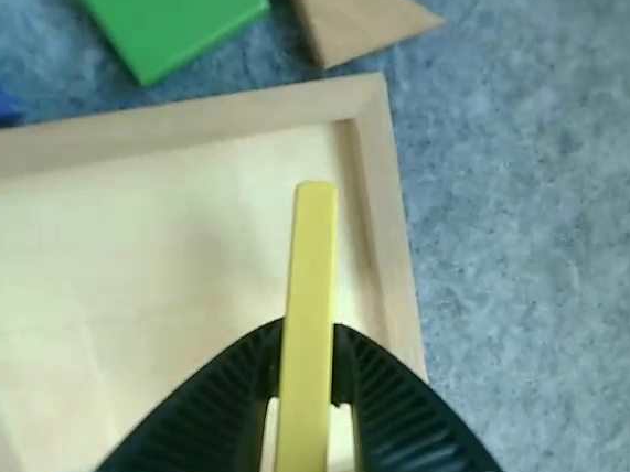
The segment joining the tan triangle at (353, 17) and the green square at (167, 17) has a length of 4.2 centimeters.
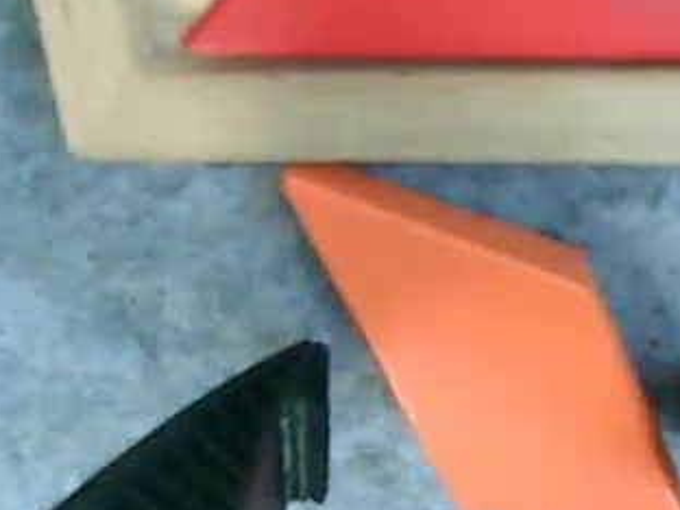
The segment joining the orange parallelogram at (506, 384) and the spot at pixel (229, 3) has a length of 5.3 centimeters.
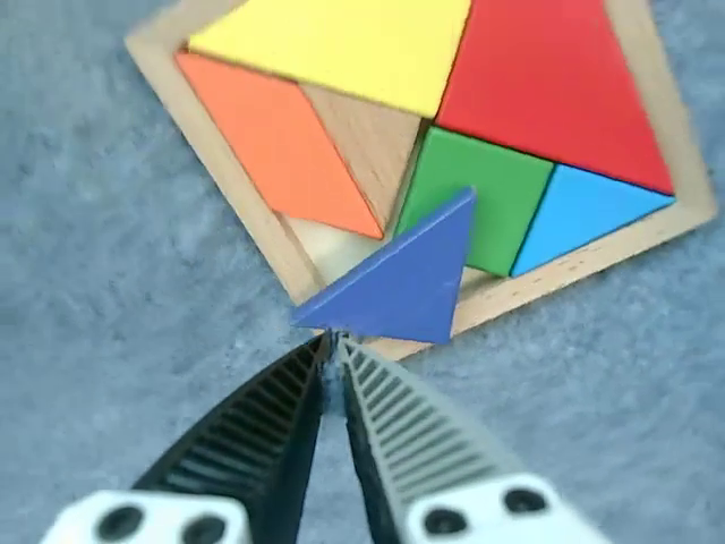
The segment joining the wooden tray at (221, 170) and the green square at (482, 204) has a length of 7.4 centimeters.
